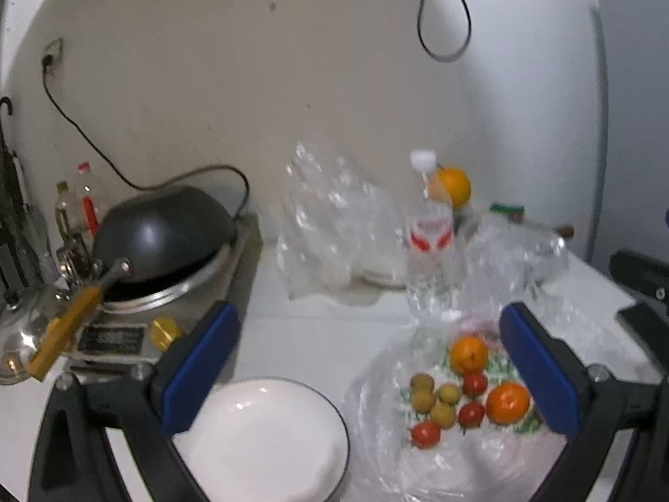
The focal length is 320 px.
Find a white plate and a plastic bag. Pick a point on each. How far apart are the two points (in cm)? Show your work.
White plate: pixel (265, 448), depth ~ 23.6 cm
Plastic bag: pixel (343, 224), depth ~ 40.1 cm
Gap across the image ~ 22.6 cm
Depth gap = 40.1 - 23.6 = 16.5 cm
Total distance = sqrt(gap across the image**2 + depth gap**2) = sqrt(22.6**2 + 16.5**2) = 28.0 cm
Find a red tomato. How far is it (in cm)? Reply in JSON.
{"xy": [426, 434], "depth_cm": 23.4}
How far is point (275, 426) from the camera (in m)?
0.261
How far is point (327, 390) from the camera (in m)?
0.320
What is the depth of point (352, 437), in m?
0.233
